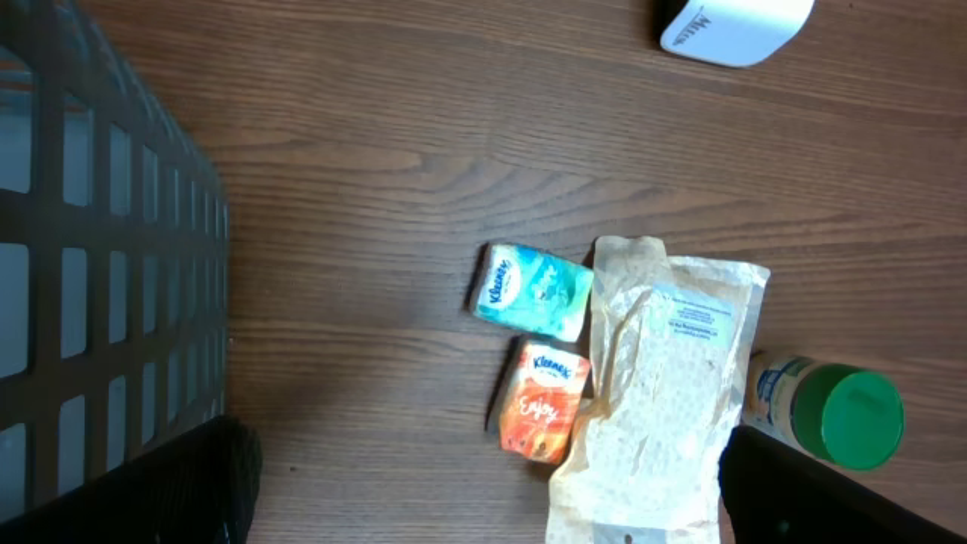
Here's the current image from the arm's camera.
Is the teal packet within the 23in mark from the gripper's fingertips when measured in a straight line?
Yes

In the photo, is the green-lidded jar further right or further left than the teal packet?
right

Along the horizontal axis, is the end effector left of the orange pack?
Yes

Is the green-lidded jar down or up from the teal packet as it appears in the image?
down

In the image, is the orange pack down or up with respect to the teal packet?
down

